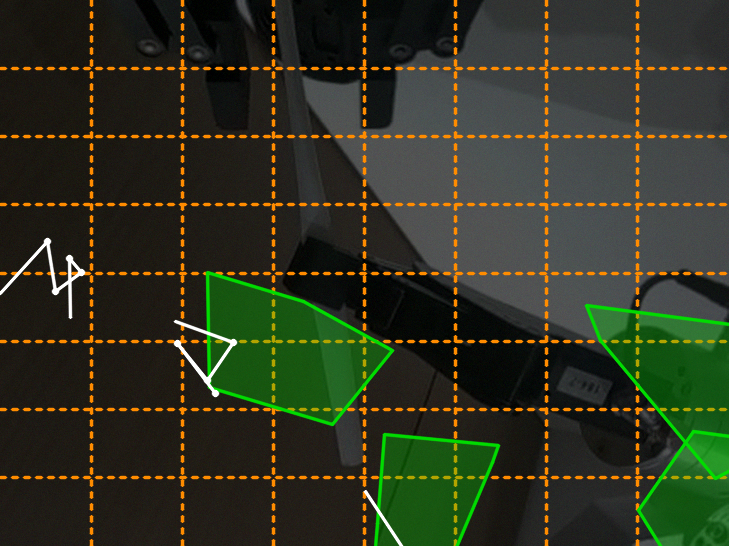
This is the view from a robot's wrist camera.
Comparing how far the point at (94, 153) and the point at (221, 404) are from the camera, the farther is the point at (221, 404).
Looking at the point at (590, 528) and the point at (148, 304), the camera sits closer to the point at (590, 528).
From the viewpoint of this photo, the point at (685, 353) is 259 mm away.
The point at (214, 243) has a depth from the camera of 505 mm.
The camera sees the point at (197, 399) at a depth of 496 mm.
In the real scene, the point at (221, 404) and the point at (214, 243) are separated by 124 mm, point to point.
